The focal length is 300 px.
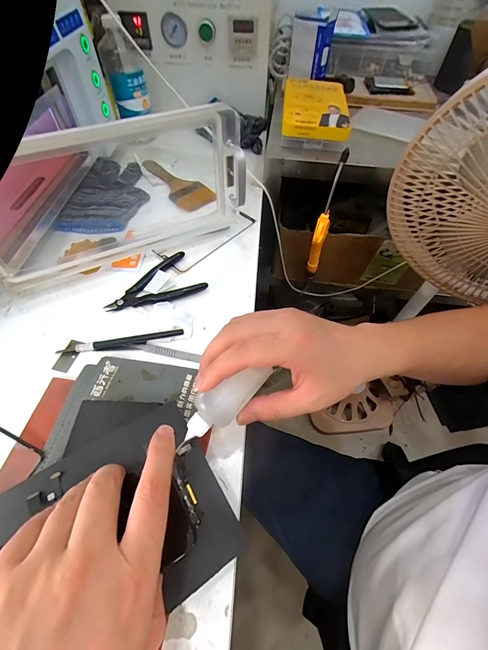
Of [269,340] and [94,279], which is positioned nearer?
[269,340]

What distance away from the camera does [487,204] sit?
1.130 feet

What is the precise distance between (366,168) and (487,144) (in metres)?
0.172

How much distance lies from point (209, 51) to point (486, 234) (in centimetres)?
55.4

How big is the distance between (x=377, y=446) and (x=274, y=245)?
2.553ft

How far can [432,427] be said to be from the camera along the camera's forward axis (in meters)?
1.015

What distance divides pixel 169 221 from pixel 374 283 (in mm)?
457

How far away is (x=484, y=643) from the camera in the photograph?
202 mm

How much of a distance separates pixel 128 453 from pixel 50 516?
0.254ft

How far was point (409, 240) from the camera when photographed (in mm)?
455

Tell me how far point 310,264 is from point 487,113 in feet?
1.050

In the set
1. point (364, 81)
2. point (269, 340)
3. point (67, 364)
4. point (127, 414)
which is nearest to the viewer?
point (269, 340)

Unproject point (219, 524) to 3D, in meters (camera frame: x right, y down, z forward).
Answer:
(-0.018, 0.146, 0.216)

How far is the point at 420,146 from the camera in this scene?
1.184ft

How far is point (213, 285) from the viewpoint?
15.10 inches

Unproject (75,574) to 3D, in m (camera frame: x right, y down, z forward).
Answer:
(-0.073, 0.109, 0.129)

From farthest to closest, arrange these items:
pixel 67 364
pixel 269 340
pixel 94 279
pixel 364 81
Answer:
pixel 364 81 > pixel 94 279 > pixel 67 364 > pixel 269 340

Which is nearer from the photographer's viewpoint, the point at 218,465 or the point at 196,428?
the point at 196,428

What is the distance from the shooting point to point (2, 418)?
11.00 inches

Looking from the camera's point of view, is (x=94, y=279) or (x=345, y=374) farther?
(x=94, y=279)

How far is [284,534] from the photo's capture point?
0.453 metres

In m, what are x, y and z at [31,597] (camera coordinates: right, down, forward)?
(-0.087, 0.112, 0.122)

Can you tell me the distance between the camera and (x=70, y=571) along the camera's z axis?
0.129m
